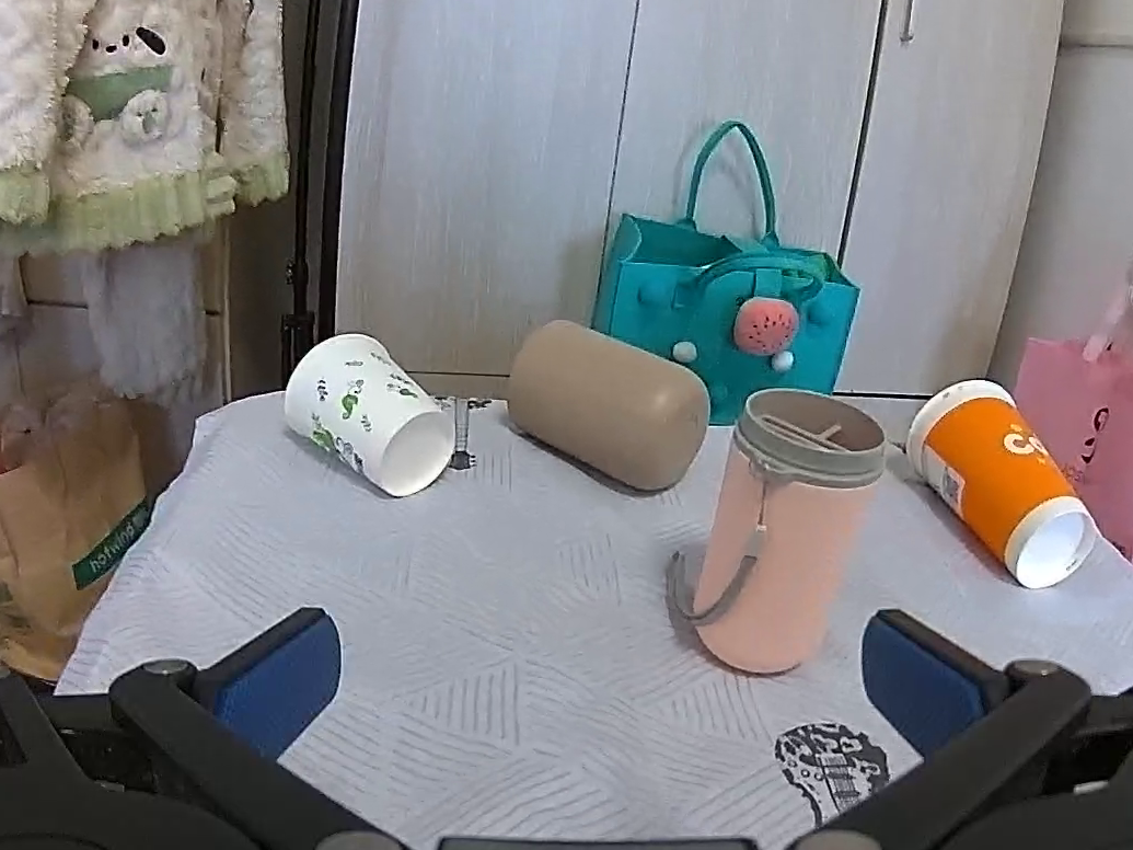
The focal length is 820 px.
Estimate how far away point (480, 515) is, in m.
0.423
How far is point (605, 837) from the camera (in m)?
0.246
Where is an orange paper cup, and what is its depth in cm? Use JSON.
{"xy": [999, 484], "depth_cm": 44.9}
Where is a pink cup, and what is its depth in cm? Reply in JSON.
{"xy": [775, 544], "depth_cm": 30.3}
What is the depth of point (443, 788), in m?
0.256
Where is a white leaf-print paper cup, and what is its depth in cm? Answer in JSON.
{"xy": [370, 429], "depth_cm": 40.7}
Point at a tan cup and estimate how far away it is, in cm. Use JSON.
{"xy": [611, 404], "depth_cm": 45.5}
